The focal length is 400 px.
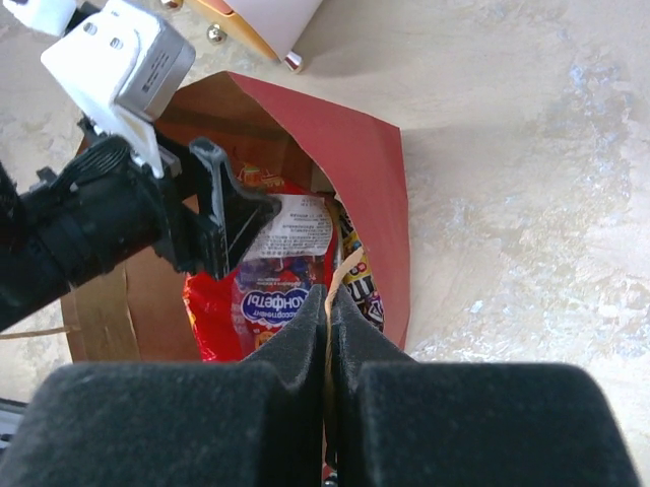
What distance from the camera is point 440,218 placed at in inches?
17.41

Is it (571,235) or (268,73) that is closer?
(571,235)

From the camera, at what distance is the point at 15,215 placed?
0.590 feet

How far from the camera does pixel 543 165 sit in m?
0.408

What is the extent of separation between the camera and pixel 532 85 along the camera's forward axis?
410mm

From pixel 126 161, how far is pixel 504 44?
0.396 m

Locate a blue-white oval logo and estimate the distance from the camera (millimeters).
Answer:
[275,302], 361 millimeters

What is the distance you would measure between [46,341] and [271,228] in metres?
0.542

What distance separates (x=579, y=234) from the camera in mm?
398

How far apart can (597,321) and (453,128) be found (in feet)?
0.812

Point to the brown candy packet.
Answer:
(358, 287)

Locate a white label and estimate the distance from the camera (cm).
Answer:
(296,228), 36.0 cm

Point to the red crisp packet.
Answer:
(218, 309)

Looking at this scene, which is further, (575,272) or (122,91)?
(575,272)

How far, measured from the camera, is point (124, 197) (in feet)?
0.718

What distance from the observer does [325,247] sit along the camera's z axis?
389 millimetres

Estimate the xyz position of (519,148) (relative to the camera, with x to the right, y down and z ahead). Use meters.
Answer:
(0.197, -0.105, 0.415)

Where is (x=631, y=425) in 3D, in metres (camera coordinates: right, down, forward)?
(0.293, 0.173, 0.386)

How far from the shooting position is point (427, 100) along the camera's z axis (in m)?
0.445

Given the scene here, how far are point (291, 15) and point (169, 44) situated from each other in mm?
241

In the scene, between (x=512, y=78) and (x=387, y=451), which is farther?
(x=512, y=78)
